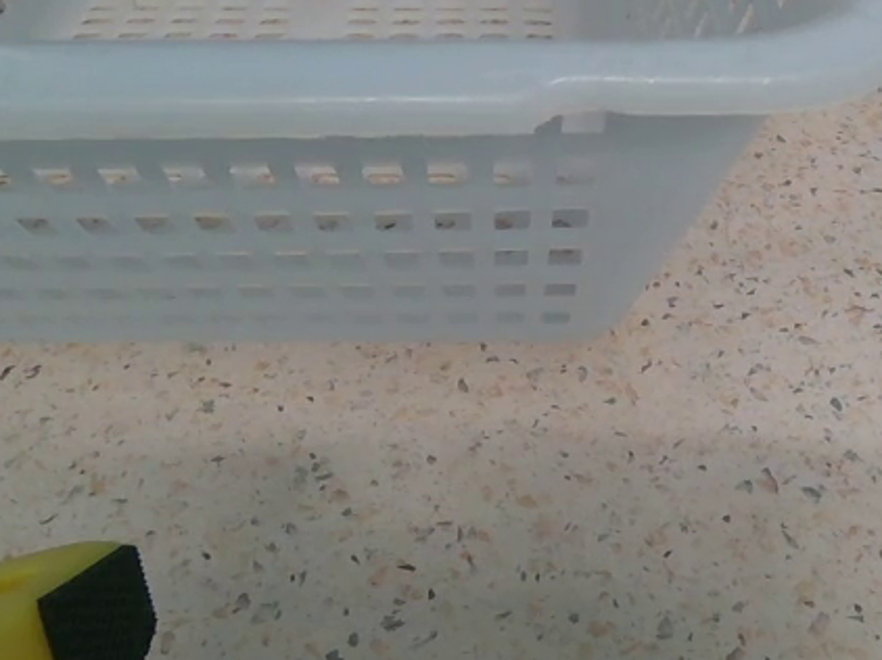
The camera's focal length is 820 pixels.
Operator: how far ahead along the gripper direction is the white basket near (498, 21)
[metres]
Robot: It's 0.237 metres.
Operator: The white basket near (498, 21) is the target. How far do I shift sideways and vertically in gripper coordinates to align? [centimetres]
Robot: The gripper should go 1.7 centimetres left and 2.6 centimetres up.
